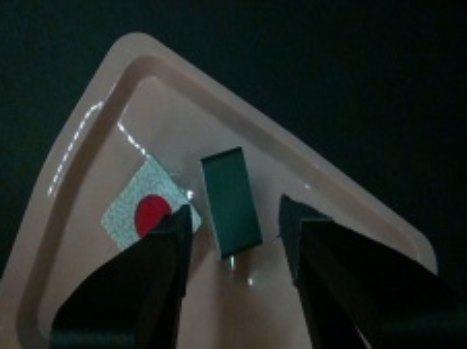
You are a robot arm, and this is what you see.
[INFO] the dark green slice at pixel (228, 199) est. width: 2.0 cm
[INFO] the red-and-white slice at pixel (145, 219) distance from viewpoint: 16.0 cm
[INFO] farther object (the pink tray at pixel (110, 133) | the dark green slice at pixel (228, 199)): The pink tray
